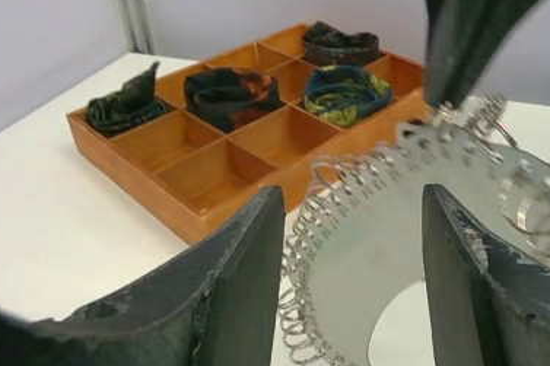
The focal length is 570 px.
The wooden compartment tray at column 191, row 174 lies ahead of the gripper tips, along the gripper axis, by 229 mm.
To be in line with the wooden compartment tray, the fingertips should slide 156 mm to the left.
